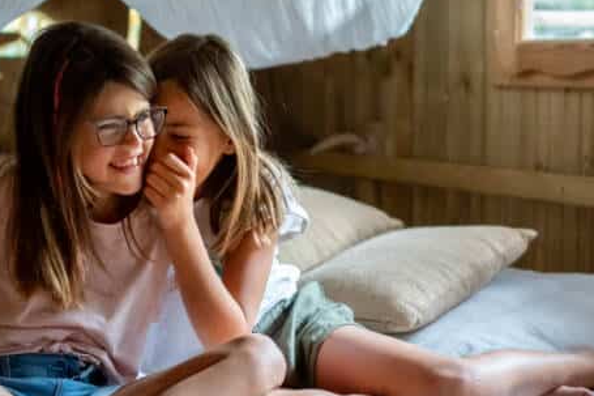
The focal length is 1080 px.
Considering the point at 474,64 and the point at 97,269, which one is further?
the point at 474,64

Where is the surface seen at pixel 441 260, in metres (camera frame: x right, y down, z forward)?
(0.33, 0.14, 2.51)

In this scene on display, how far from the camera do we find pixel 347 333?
197 cm

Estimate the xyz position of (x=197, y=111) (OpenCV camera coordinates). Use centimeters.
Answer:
(-17, -15, 182)

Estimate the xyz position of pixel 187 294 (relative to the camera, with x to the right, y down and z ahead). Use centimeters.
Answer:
(-17, 15, 172)

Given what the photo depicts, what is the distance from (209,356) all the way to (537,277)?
132 centimetres

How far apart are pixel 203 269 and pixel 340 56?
2050mm

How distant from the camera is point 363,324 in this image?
2.41m

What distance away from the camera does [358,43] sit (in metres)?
3.04

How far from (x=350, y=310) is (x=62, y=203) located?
2.66 ft

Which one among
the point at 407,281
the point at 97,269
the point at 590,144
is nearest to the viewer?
the point at 97,269

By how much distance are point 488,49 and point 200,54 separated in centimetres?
150

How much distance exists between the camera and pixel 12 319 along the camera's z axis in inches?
65.3

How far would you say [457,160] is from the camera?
3.29 metres

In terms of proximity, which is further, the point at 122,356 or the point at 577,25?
the point at 577,25

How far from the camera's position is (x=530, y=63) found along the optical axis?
305 centimetres

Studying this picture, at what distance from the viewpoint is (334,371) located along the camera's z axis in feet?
6.33

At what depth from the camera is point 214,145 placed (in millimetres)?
1863

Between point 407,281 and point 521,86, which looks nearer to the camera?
point 407,281

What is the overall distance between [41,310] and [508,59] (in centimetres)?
183

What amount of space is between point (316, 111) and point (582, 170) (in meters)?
1.10

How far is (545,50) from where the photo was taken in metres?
3.01

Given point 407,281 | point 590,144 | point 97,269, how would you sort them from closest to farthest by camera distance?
point 97,269
point 407,281
point 590,144
